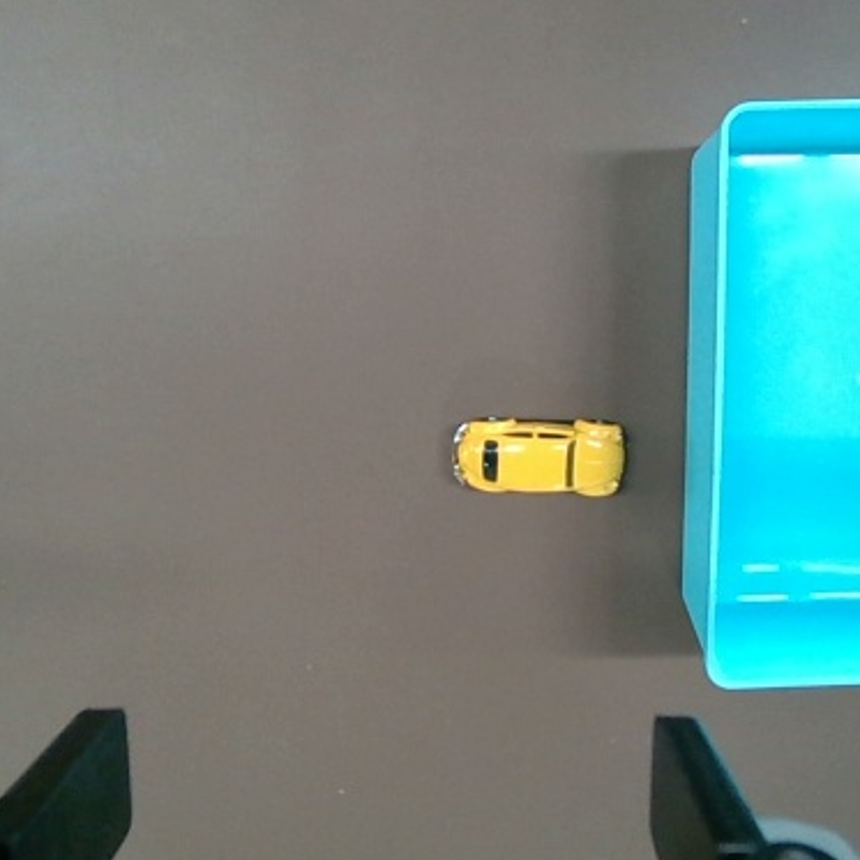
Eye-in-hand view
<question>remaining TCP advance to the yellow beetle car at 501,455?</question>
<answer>Still 15.3 in.</answer>
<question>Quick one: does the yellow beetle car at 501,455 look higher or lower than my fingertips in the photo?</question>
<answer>In the photo, the yellow beetle car at 501,455 appears higher than the fingertips.</answer>
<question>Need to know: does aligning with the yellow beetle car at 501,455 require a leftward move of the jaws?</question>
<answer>no</answer>
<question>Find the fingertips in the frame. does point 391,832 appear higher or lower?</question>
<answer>In the frame, point 391,832 appears lower than the fingertips.</answer>
